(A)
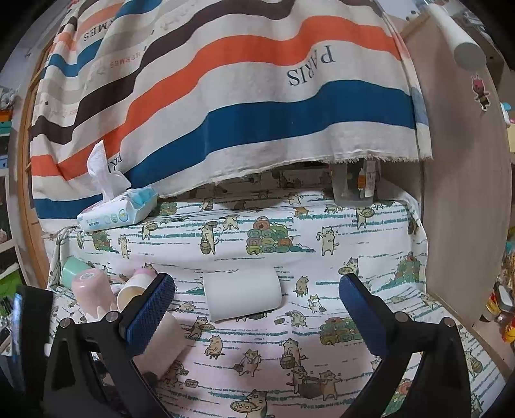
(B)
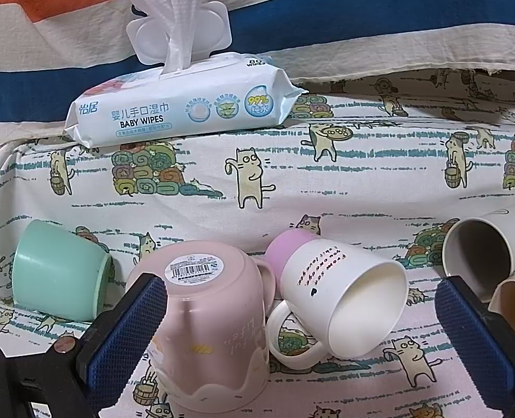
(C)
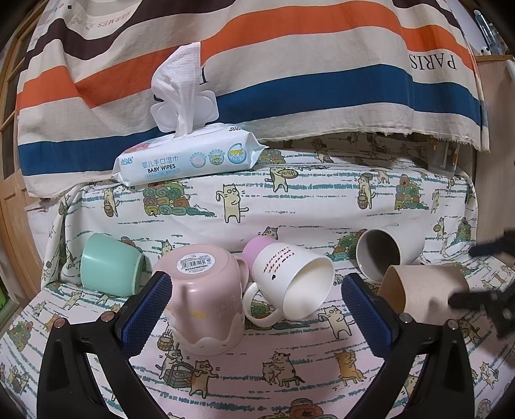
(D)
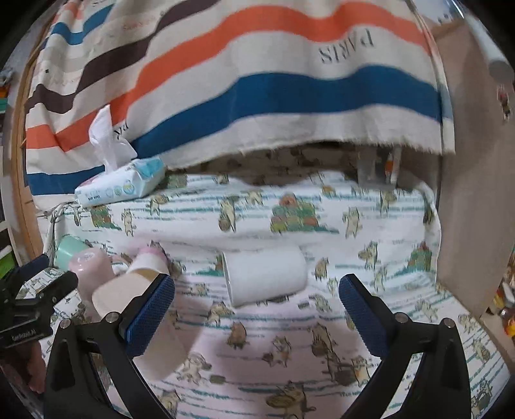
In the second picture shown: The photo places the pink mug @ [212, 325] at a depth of 15.7 cm.
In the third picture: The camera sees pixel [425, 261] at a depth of 29.5 cm.
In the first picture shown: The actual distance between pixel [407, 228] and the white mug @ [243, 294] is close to 32.5 cm.
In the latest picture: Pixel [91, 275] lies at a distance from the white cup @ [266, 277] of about 25.8 cm.
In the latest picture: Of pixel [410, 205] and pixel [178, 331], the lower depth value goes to pixel [178, 331].
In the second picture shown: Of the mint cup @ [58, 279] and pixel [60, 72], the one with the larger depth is pixel [60, 72].
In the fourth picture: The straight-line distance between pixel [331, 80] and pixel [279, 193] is 21.7 cm.
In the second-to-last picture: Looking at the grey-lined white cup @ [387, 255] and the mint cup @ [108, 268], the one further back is the grey-lined white cup.
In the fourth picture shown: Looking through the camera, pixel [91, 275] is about 20.7 cm away.
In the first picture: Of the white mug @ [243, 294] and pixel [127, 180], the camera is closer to the white mug @ [243, 294].
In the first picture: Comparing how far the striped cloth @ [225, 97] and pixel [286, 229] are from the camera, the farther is pixel [286, 229].
